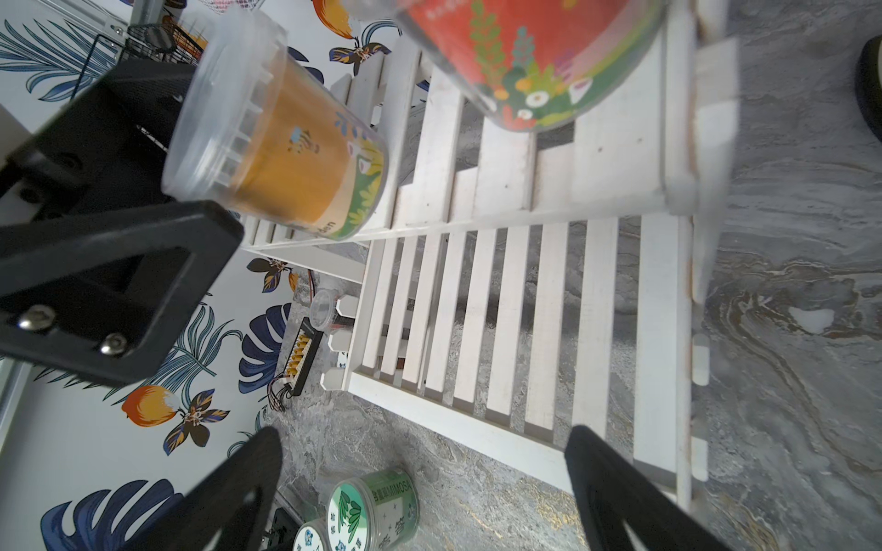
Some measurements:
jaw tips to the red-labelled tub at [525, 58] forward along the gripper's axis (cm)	1.7
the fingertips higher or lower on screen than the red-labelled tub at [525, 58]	lower
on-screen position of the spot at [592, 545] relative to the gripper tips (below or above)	below
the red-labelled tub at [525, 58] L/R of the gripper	right
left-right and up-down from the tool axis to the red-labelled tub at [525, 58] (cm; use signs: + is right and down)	2.1, -9.6
